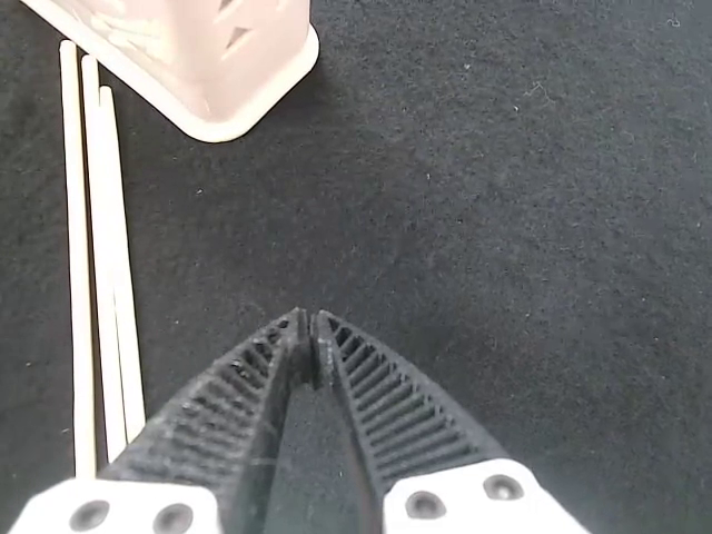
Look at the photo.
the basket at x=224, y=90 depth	0.18 m
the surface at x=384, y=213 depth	0.20 m
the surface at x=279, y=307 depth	0.19 m
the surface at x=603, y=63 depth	0.22 m
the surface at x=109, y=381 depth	0.17 m
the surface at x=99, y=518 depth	0.07 m
